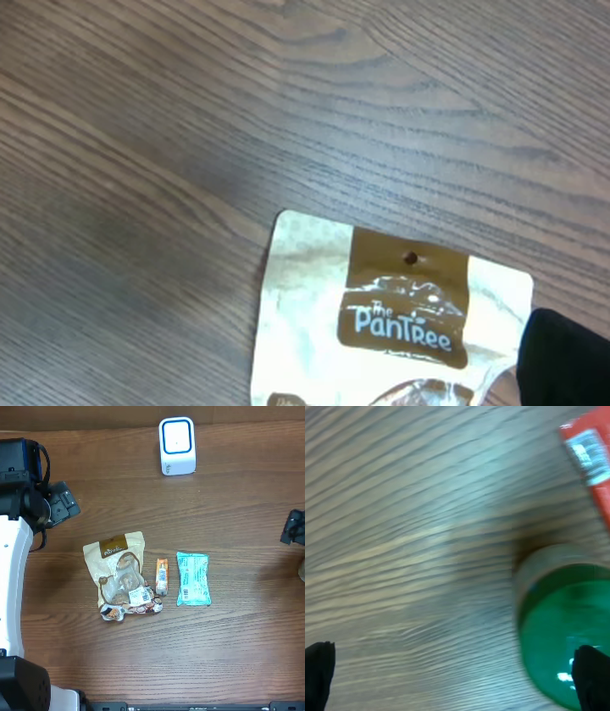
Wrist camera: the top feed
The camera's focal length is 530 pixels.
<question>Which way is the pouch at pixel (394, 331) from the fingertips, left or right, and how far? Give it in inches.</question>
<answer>right: 3.4 in</answer>
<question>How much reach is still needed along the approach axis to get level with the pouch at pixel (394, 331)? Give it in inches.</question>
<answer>about 5.4 in</answer>
